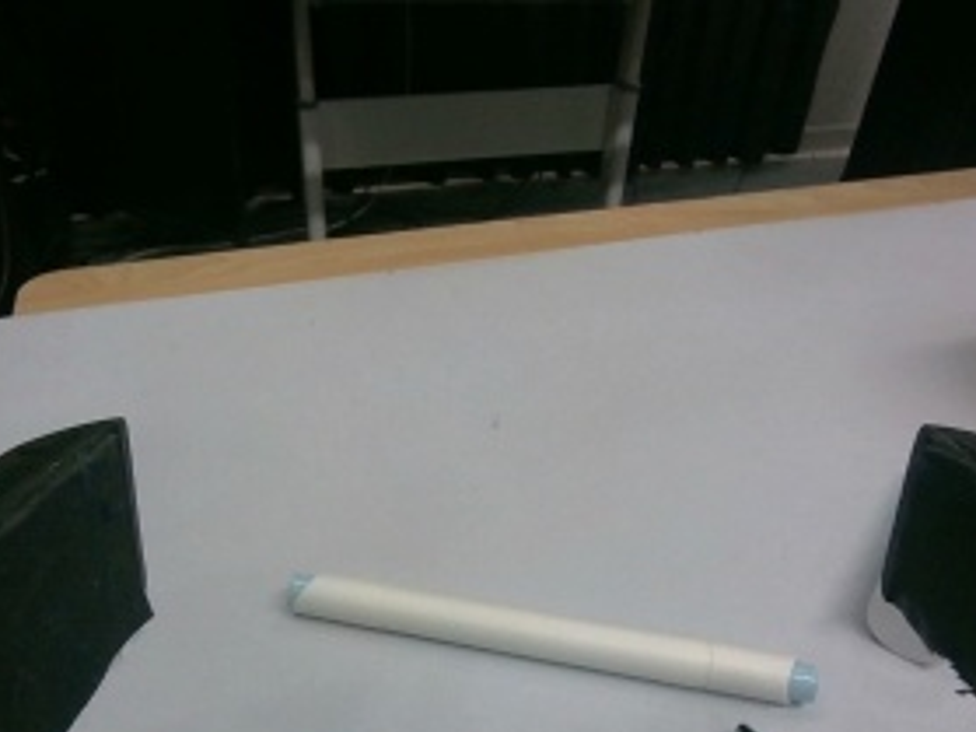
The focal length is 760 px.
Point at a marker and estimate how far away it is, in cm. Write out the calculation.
Position in the image: (690, 663)
Edge pixels: (288, 589), (818, 687)
Apparent span = √((818 - 288)² + (687 - 589)²) = 539 px
Actual span ≈ 14.8 cm
Depth = focal length × actual span / apparent span = 760 × 14.8 / 539 = 20.9 cm
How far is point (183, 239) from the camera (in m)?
1.795
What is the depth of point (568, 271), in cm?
42.6
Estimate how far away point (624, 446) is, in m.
0.297
